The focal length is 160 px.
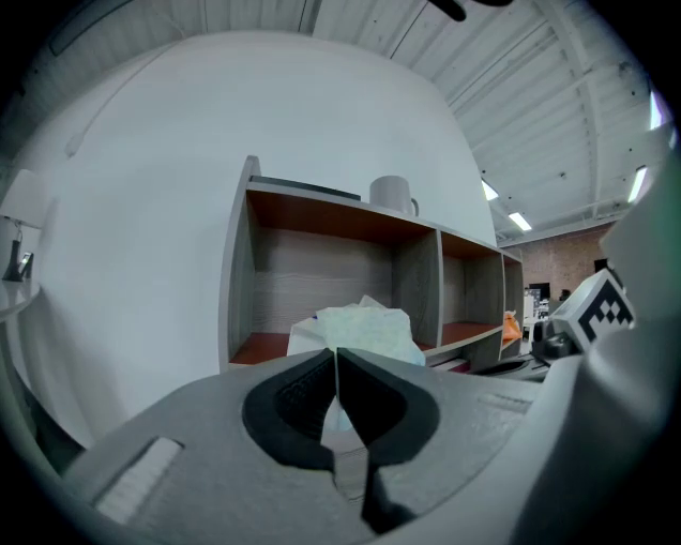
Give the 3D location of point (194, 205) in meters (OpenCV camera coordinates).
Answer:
(-0.294, -0.135, 0.244)

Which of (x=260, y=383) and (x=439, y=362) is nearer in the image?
(x=260, y=383)

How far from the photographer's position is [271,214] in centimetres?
23.6

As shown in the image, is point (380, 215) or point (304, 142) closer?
point (380, 215)

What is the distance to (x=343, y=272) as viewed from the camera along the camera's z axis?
33.7cm

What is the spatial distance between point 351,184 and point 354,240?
0.452 feet

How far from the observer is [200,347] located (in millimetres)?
229

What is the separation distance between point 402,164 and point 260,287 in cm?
51.3

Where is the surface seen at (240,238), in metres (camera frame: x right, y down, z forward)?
(-0.123, -0.042, 0.178)

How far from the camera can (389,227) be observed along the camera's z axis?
0.268 metres

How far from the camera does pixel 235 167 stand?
274mm

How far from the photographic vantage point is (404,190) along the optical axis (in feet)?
0.899

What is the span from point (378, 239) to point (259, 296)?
0.265 meters

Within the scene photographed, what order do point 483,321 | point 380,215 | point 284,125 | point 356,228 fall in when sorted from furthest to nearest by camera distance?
point 483,321, point 284,125, point 356,228, point 380,215

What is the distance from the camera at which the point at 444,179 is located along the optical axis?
1.616 feet

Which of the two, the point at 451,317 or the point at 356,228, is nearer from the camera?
the point at 356,228

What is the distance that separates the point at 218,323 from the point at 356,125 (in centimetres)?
58.1

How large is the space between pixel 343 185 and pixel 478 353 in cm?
62.2

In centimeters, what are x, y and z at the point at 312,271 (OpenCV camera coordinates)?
(-5.6, -0.2, 31.7)

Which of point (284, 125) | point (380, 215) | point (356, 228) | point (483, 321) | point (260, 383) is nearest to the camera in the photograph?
point (260, 383)

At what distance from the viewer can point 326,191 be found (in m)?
0.204

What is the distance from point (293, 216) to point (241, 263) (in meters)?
0.110

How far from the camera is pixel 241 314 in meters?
0.202
